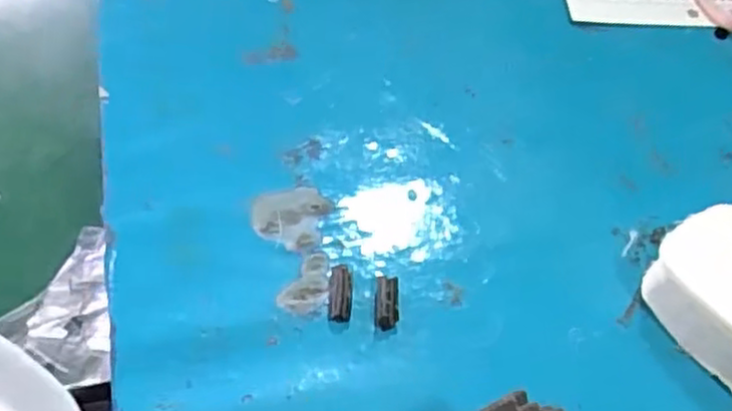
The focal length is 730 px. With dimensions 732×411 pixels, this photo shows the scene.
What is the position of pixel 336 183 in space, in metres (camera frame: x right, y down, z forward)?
(-0.014, -0.010, 0.345)

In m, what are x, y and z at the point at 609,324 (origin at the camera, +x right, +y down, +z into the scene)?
(0.106, 0.052, 0.317)

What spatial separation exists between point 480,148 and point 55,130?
1.168 meters

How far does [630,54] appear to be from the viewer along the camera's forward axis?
1.299 feet

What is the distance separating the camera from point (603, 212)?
0.347 m

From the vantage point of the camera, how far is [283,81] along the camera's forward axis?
0.382 metres

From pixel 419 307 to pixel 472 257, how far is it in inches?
1.47

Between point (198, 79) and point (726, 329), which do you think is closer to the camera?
point (726, 329)

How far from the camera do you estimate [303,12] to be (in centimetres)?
40.3

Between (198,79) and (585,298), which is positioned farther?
(198,79)

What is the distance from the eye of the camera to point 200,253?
1.081 ft

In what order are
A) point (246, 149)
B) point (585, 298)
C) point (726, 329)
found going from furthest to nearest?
point (246, 149), point (585, 298), point (726, 329)

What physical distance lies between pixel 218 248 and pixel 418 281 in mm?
92

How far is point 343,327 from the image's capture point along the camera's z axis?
1.013ft

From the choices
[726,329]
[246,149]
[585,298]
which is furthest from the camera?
[246,149]

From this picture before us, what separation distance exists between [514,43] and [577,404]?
19.6cm

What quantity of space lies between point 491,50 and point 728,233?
155 millimetres

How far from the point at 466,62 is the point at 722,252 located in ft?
0.524

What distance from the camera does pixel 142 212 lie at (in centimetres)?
33.6

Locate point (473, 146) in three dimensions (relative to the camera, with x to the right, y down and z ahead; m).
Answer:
(0.054, -0.029, 0.365)

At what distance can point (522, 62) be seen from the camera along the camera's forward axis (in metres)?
0.393

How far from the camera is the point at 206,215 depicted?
13.32 inches

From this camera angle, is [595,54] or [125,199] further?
[595,54]
